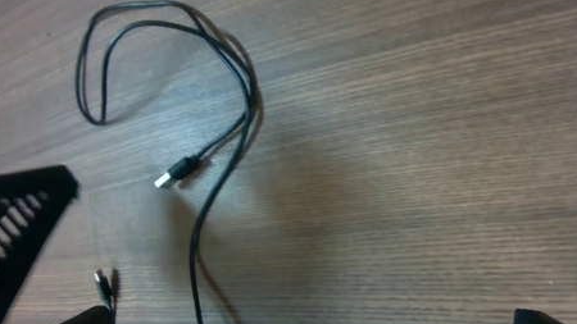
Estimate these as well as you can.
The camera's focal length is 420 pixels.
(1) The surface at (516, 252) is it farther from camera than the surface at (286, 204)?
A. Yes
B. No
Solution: B.
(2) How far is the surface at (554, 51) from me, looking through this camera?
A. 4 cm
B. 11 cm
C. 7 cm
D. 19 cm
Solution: D.
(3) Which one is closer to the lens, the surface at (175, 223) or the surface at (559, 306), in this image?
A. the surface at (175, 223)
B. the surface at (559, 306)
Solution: B.
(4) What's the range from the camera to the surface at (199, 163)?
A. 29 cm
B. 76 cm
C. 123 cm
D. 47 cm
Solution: A.
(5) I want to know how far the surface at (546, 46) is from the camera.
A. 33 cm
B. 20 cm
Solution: B.
